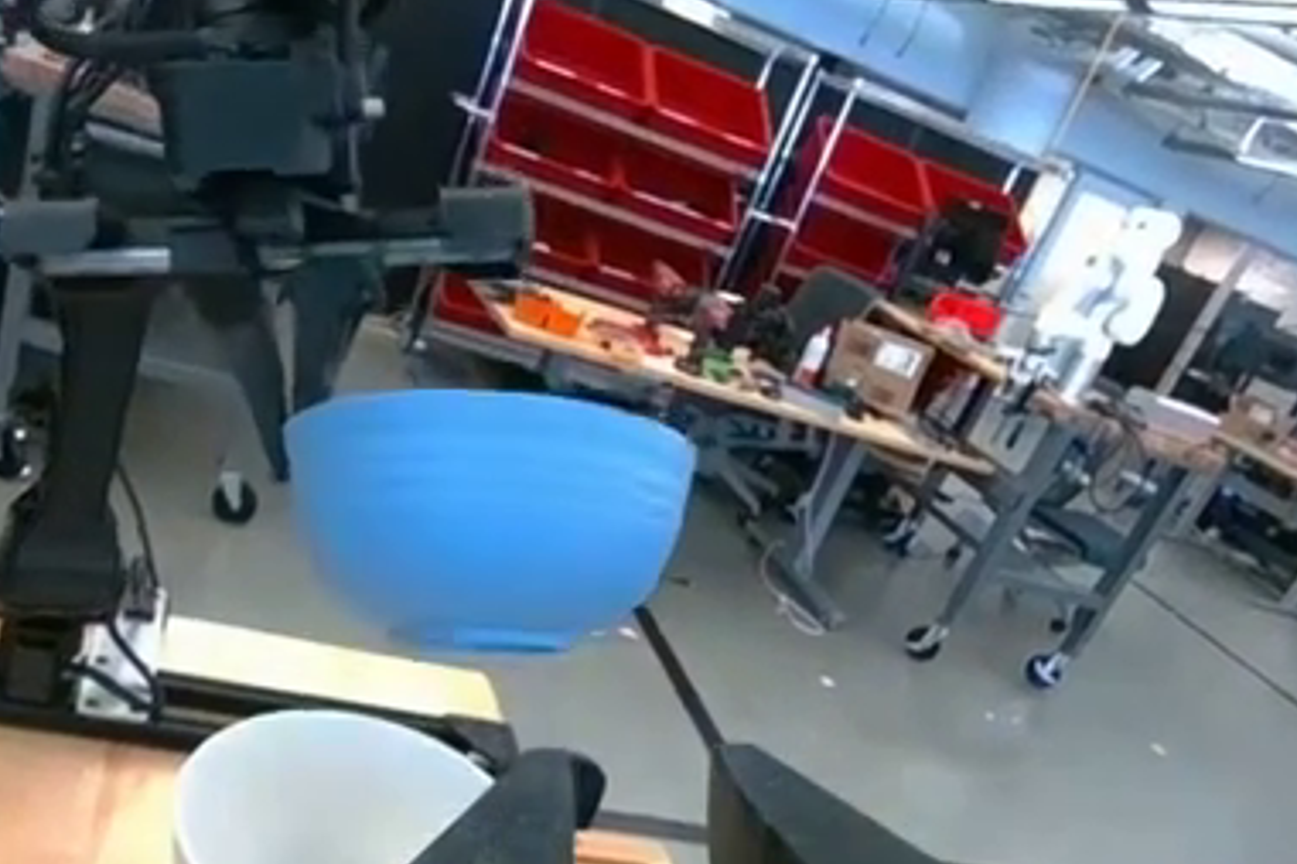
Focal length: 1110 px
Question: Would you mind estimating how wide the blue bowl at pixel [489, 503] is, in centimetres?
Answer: 8.3 cm

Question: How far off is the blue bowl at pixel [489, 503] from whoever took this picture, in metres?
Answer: 0.340 m

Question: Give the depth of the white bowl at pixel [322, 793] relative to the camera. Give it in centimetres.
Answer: 48.7 cm

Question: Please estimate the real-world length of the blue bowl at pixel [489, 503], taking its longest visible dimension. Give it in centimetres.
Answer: 12.9 cm

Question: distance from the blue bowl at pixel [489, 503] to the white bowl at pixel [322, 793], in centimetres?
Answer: 20.3 cm

